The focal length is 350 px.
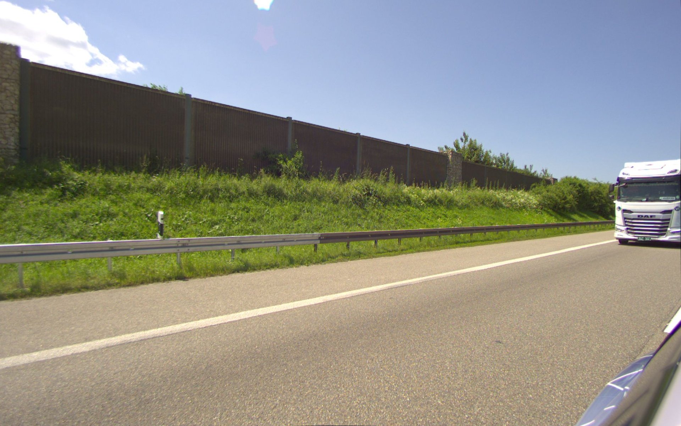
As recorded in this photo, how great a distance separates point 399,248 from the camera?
12.3 meters

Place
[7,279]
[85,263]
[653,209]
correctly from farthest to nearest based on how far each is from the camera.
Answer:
[653,209] > [85,263] > [7,279]

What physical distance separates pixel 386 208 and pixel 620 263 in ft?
33.3

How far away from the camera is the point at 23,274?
636cm

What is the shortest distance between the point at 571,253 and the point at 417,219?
790 centimetres

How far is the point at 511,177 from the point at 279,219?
30870mm

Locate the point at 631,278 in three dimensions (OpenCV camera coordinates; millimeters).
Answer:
(6594, 1484, 7869)

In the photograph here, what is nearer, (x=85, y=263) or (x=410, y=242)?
(x=85, y=263)

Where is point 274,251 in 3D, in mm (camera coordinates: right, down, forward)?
(-1694, 1125, 9666)

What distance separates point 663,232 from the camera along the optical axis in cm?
1552

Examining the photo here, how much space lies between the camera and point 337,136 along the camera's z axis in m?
19.8

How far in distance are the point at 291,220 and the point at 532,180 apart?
3671 cm

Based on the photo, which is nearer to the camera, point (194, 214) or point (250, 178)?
point (194, 214)

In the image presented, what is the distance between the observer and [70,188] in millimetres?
10334

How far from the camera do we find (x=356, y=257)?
10.7 metres

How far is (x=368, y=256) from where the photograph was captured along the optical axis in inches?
433

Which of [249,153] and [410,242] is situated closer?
[410,242]

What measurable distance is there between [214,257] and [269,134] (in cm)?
824

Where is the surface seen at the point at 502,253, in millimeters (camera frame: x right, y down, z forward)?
(5745, 1479, 12183)

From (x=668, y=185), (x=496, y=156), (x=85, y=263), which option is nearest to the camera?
(x=85, y=263)

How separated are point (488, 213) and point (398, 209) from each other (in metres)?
9.48

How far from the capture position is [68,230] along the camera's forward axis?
916 centimetres

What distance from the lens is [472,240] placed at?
50.8ft
